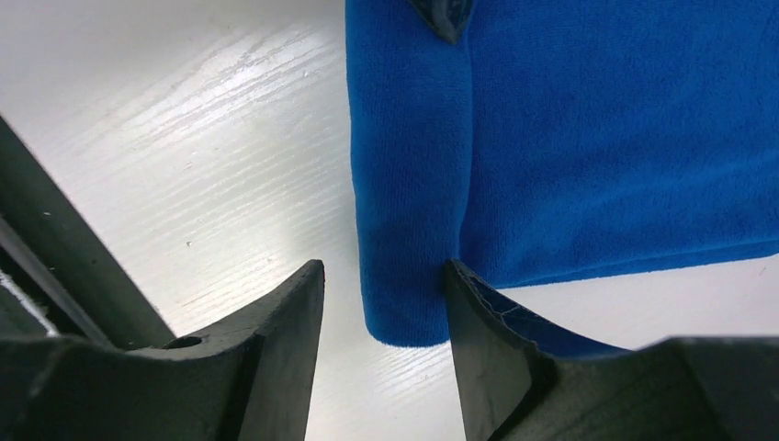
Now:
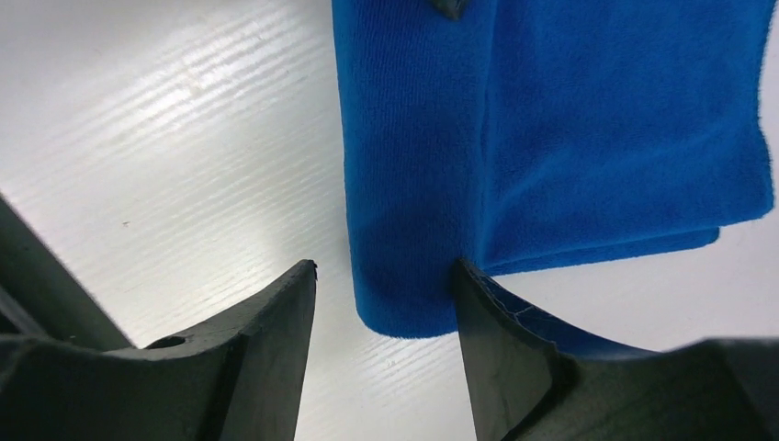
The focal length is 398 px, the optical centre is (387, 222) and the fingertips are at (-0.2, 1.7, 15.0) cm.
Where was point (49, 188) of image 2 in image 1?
[120, 209]
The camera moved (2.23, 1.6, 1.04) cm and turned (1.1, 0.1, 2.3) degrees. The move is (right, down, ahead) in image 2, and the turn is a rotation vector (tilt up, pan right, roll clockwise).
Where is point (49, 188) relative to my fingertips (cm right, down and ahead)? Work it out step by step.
Match in image 1: (120, 209)
Lens distortion: small
With the camera's turn undone = (120, 209) rotated by (-1.1, -0.1, -2.3) degrees = (119, 227)
Parallax in x = 119 - 49 = 70 px
Pixels from centre = 119 - 387 = -268 px
Depth = (focal length · move right - pixels from centre · move ahead) / parallax = (398 · 2.23 - (-268) · 1.04) / 70 = (887.54 - (-278.72)) / 70 = 1166.26 / 70 = 16.7 cm
Right of the camera ≈ -14.4 cm
Down from the camera ≈ -1.4 cm
From the fingertips = (right, down, depth) - fingertips = (-14.4, -1.4, 16.7) - (-0.2, 1.7, 15.0) = (-14.2, -3.1, 1.7) cm
Between the fingers? no
